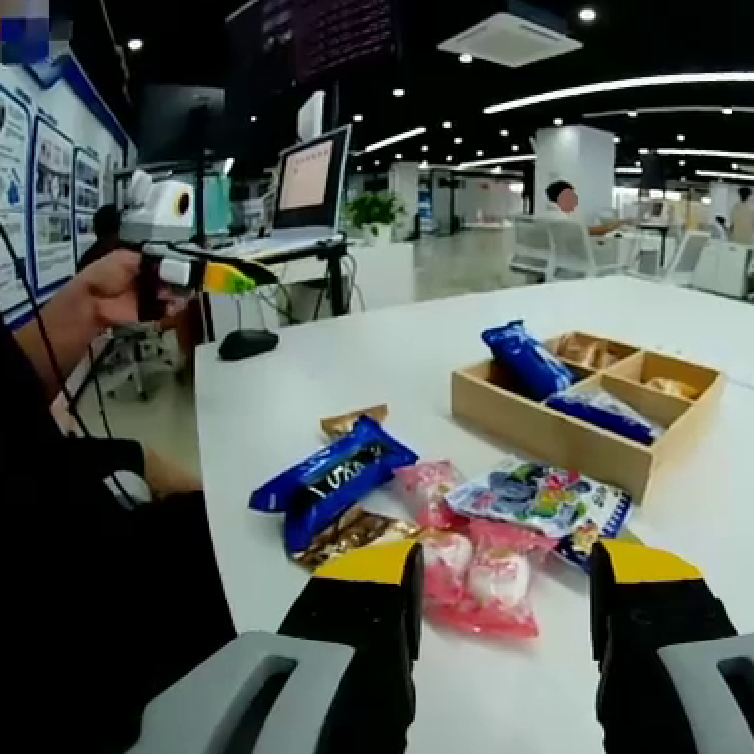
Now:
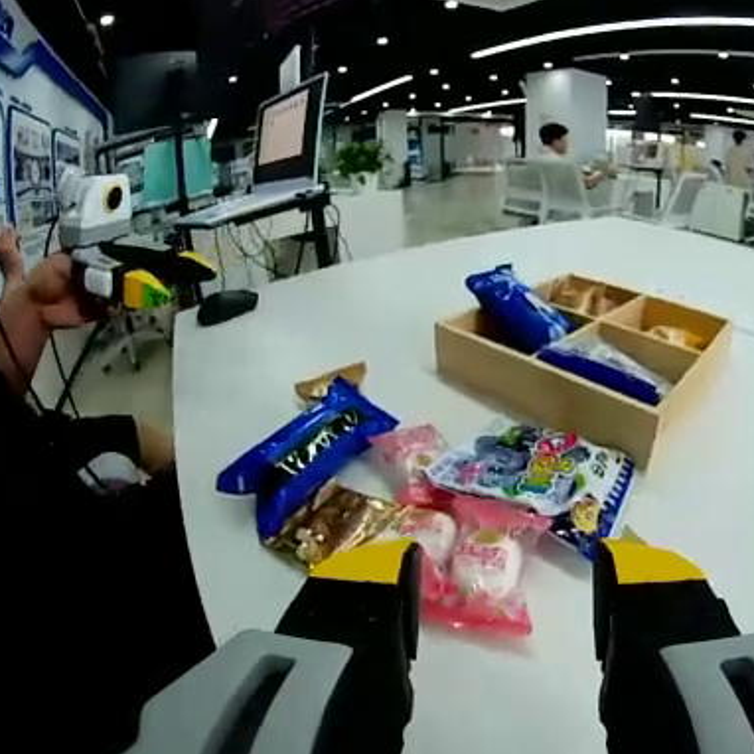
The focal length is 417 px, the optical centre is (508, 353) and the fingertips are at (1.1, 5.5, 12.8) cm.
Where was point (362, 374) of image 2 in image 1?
[384, 414]
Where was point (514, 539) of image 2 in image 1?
[524, 555]
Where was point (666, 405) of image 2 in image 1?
[659, 445]
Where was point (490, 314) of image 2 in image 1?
[502, 365]
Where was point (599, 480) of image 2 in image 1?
[598, 509]
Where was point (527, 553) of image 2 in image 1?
[535, 569]
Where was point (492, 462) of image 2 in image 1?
[504, 493]
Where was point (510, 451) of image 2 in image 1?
[520, 484]
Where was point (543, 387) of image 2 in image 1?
[550, 431]
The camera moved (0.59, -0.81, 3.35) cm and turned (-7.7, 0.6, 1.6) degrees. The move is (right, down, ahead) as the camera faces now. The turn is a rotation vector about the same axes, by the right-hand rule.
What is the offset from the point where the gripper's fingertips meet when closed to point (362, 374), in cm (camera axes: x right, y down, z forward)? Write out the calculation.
Same point in image 1: (384, 414)
Lens distortion: too large to triangulate
Depth ≈ 32.6 cm
Right of the camera ≈ -11.9 cm
Down from the camera ≈ 1.7 cm
From the fingertips = (right, down, depth) - fingertips = (-11.9, 1.7, 32.6) - (1.1, 5.5, 12.8) = (-13.0, -3.8, 19.8) cm
Would the fingertips close on that exact spot? no
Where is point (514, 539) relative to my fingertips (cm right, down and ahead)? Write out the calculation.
Same point in image 1: (524, 555)
Lens distortion: too large to triangulate
Depth ≈ 18.1 cm
Right of the camera ≈ 0.3 cm
Down from the camera ≈ 8.7 cm
From the fingertips = (right, down, depth) - fingertips = (0.3, 8.7, 18.1) - (1.1, 5.5, 12.8) = (-0.8, 3.2, 5.3) cm
Would the fingertips close on that exact spot? no
